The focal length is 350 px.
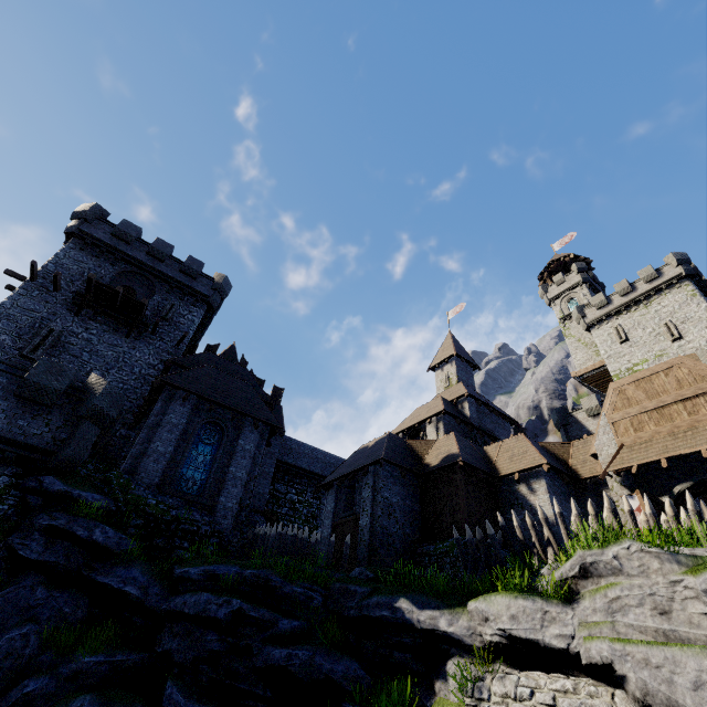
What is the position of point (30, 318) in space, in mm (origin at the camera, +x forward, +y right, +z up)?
(21031, -19224, 2070)

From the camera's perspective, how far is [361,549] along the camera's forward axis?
59.6 feet

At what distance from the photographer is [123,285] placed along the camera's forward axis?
25.5 m

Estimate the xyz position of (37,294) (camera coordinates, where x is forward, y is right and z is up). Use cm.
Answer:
(2188, -1958, 366)

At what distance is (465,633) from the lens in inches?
377

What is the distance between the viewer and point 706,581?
22.5ft

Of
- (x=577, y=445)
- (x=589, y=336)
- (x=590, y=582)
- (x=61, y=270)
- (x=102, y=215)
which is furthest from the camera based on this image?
(x=589, y=336)

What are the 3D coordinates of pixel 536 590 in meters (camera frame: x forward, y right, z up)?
(9.48, 4.90, -6.35)

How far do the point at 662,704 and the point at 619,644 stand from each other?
89cm

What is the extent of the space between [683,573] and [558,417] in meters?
29.8

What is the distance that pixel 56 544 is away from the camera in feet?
39.9

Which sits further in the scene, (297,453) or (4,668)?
(297,453)

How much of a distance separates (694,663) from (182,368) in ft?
77.1

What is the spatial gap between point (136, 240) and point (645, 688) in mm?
33898

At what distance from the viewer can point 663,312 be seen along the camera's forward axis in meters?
36.4

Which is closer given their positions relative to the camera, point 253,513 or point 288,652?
point 288,652

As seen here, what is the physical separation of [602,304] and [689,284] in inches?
299

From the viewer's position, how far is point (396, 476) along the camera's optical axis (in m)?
20.4

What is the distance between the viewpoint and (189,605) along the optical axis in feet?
36.6

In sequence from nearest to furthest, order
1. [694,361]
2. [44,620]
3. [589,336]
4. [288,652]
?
1. [288,652]
2. [44,620]
3. [694,361]
4. [589,336]

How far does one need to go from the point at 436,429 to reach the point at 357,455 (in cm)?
656

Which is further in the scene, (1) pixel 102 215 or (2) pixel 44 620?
(1) pixel 102 215

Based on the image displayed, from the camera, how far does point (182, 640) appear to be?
10.8 m
